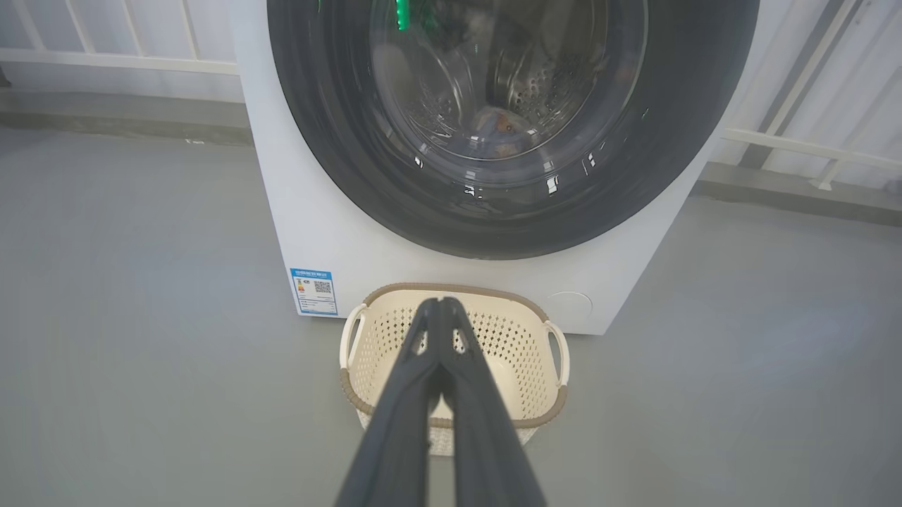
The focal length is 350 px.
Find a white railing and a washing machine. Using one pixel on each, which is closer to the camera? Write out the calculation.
White railing: pixel (158, 62), depth ~ 88.0 cm
Washing machine: pixel (483, 129), depth ~ 44.1 cm
Depths: 44.1 < 88.0
Closer: washing machine
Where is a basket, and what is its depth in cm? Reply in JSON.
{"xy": [511, 326], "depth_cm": 52.6}
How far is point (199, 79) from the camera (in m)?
0.948
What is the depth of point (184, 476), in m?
0.356
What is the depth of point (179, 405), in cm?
41.3
